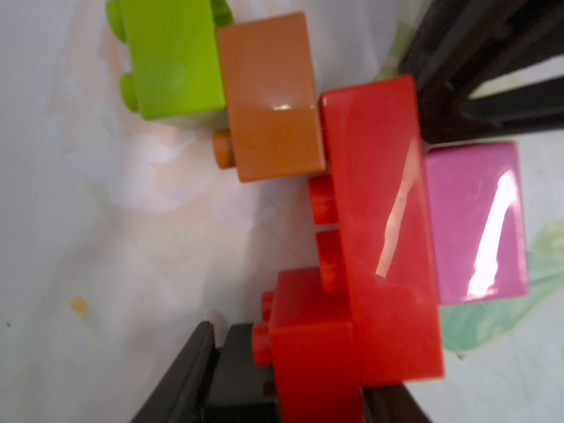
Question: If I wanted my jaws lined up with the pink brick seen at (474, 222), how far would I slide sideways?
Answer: 1.8 inches to the right

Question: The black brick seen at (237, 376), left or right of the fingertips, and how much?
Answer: 0.5 inches to the left

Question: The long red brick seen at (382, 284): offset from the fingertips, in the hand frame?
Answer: 0.9 inches to the right; 1.5 inches up; 0.5 inches back

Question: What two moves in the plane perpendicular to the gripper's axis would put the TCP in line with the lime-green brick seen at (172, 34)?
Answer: 1.0 inches to the left; 3.4 inches up

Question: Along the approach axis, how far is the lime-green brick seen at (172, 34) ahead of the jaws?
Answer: Approximately 0.5 inches

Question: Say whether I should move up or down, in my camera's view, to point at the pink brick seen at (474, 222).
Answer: Up

